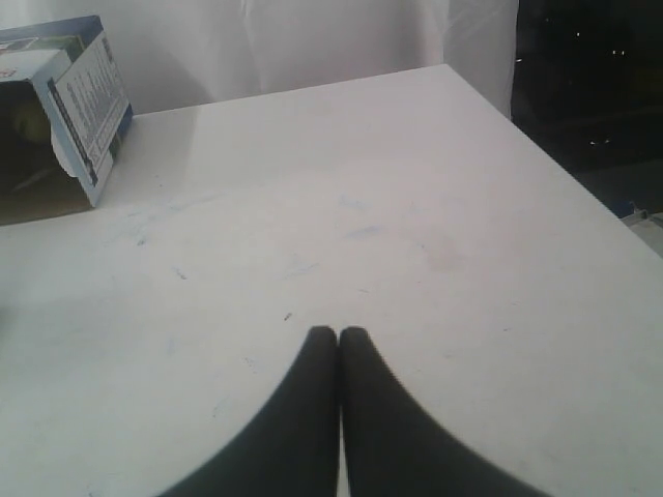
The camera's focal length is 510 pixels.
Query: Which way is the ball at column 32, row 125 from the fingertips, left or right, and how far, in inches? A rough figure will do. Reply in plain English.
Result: I need to move sideways to line up with the ball at column 32, row 125, and the move is 10 inches left.
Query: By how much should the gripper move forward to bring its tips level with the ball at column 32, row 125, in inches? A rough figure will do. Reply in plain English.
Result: Measured along the approach axis, the fingertips are short of the ball at column 32, row 125 by 14 inches.
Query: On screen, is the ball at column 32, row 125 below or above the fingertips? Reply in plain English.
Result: The ball at column 32, row 125 appears above the fingertips in the 2D image.
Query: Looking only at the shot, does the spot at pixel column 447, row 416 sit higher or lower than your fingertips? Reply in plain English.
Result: The spot at pixel column 447, row 416 is lower in the shot.
